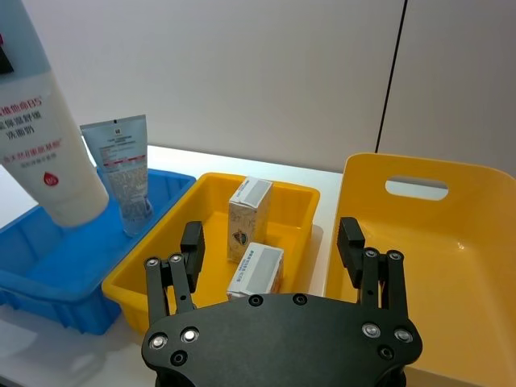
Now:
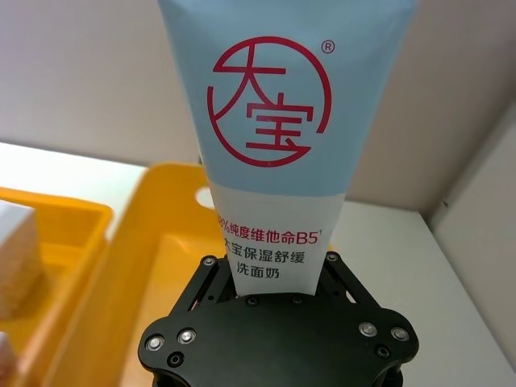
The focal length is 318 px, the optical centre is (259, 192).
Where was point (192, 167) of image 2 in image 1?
[385, 155]
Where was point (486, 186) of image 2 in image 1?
out of view
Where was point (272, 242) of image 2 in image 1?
out of view
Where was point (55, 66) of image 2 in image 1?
[263, 95]
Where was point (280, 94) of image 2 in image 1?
out of view
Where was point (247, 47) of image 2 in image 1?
out of view
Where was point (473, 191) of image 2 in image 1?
out of view
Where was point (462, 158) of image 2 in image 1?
out of view
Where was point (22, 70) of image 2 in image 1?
[240, 102]
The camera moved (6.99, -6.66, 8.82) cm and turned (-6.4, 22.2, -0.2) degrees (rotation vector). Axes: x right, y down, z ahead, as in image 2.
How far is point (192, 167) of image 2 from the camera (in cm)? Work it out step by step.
Match in image 1: (385, 155)
Lens distortion: small
With the camera's turn undone = (385, 155) rotated by (6.4, -22.2, 0.2) degrees = (257, 122)
Disparity in x = 257 - 192 = 65 px
Pixels from centre = 257 - 259 = -2 px
Depth = (focal length × move right - pixels from centre × move ahead) / disparity = (318 × 6.99 - (-2) × 8.82) / 65 = (2222.82 - (-17.64)) / 65 = 2240.46 / 65 = 34.5 cm
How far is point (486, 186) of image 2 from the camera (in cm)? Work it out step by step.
Match in image 1: out of view, so can't triangulate
Depth by eye ≈ 41.7 cm
